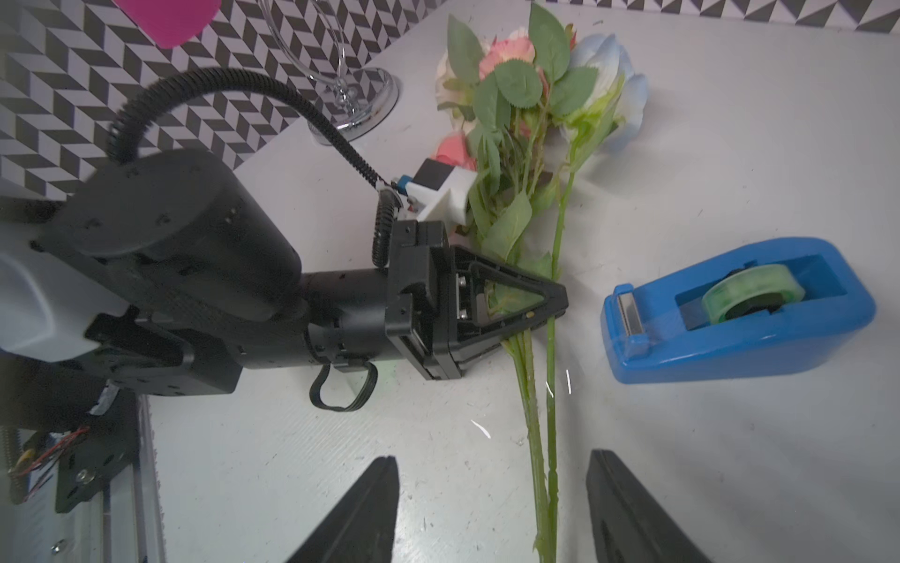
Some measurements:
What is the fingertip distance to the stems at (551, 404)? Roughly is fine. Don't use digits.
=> Twelve centimetres
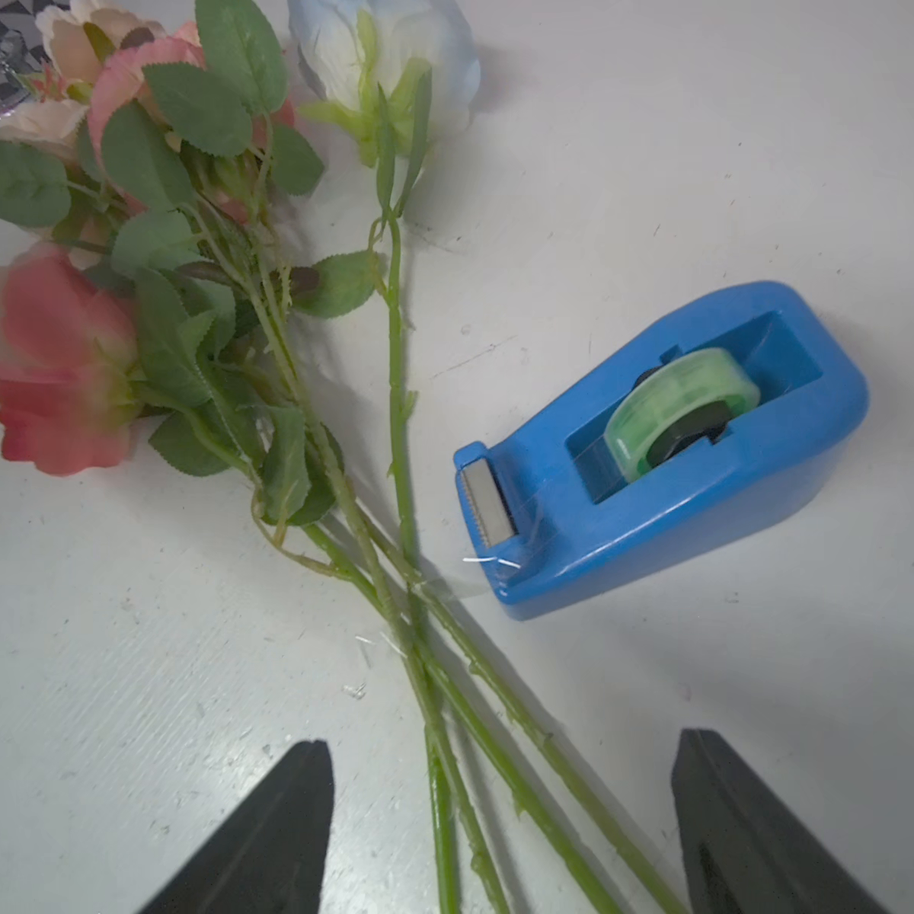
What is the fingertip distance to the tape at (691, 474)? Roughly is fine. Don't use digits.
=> Nine centimetres
